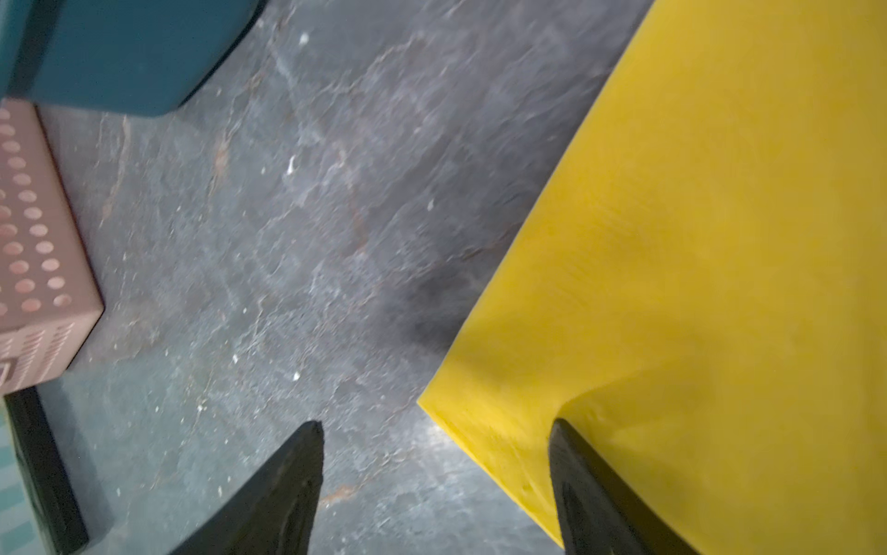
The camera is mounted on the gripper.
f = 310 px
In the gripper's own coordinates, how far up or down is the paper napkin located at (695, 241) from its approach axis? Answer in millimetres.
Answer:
59 up
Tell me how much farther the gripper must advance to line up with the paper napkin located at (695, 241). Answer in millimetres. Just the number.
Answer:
6
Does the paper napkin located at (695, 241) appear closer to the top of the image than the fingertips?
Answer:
yes
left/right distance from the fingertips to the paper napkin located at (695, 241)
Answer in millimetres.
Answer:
63 right
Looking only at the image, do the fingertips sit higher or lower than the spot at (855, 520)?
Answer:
higher
